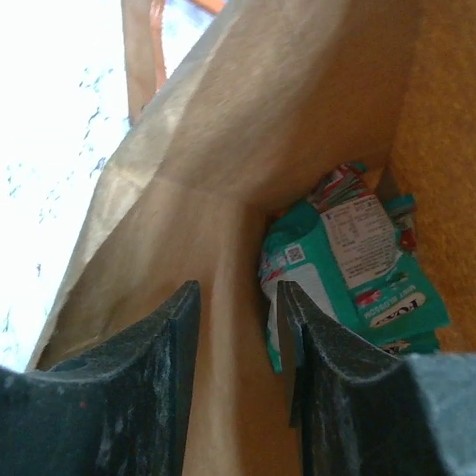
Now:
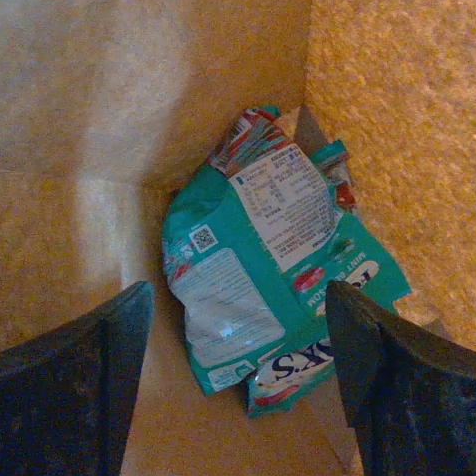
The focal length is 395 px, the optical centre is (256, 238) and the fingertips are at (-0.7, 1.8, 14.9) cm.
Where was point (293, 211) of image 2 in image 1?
[364, 245]
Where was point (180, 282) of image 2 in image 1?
[271, 283]
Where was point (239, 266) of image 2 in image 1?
[318, 279]
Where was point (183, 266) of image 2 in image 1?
[275, 272]
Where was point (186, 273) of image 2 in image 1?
[277, 277]
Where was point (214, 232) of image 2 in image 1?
[303, 251]
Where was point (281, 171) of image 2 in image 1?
[360, 214]
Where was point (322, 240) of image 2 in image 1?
[383, 270]
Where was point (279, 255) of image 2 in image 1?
[348, 276]
